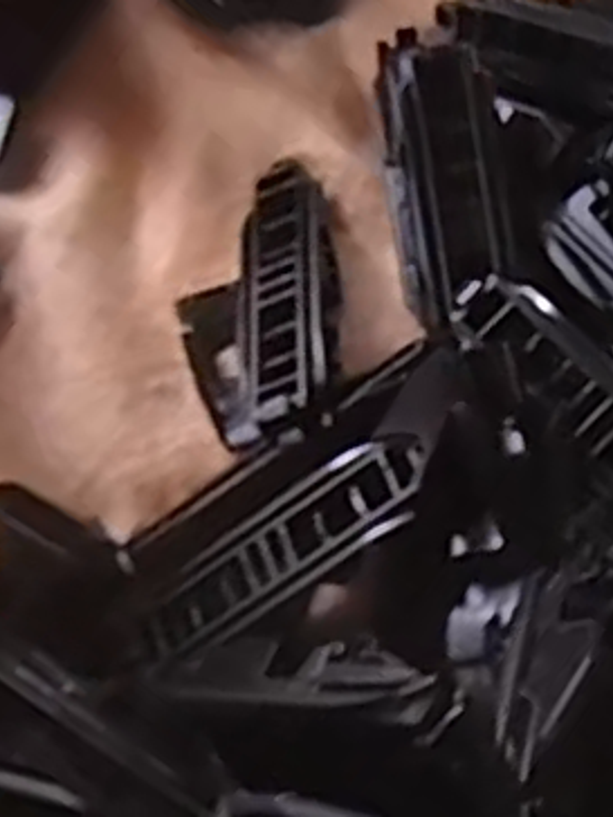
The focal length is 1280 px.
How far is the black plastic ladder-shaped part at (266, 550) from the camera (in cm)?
25.7
